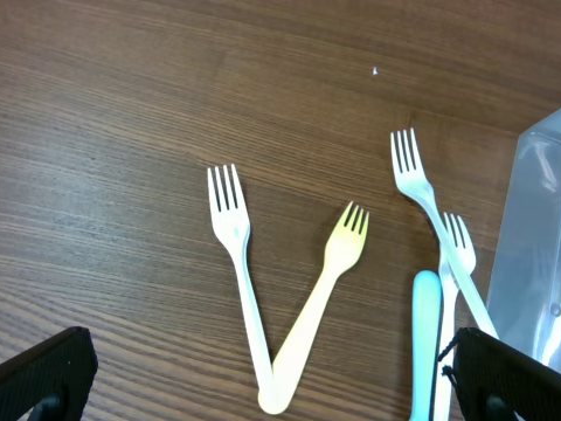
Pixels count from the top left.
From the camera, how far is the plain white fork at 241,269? Roughly 262 millimeters.
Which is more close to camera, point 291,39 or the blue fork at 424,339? The blue fork at 424,339.
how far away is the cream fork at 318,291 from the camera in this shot Roughly 271 millimeters.
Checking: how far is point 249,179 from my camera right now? Roughly 288 millimeters.
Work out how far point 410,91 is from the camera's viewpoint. Roughly 327 millimeters.
